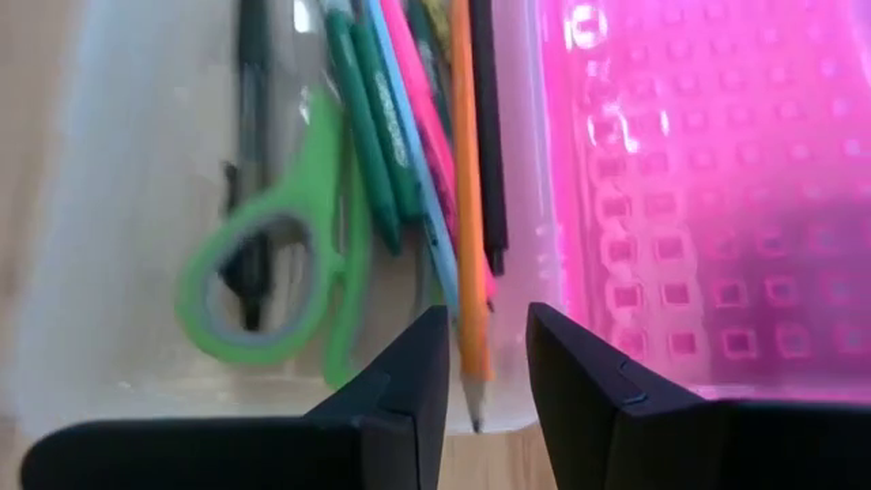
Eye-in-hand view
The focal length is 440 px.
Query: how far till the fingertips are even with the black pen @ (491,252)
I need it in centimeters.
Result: 3.5
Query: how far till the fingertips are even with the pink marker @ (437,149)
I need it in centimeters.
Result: 5.1
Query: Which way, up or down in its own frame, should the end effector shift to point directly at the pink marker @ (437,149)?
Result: up
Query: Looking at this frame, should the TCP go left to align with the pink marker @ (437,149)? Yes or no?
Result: yes
